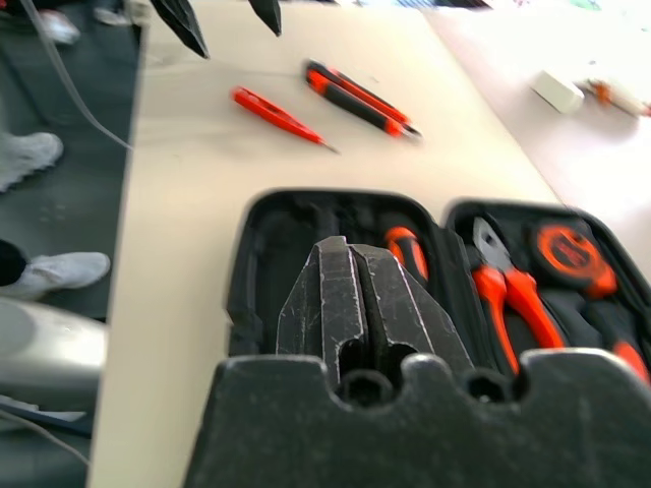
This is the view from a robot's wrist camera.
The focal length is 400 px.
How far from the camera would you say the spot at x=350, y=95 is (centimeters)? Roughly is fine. roughly 41 centimeters
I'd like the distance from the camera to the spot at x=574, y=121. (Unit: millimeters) roughly 430 millimeters
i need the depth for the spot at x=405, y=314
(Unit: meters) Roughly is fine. roughly 0.07 meters
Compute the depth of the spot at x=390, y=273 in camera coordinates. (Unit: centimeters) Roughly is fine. roughly 8 centimeters
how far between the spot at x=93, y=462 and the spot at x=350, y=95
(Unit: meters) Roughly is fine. roughly 0.36 meters
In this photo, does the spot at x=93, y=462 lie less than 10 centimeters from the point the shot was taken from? no
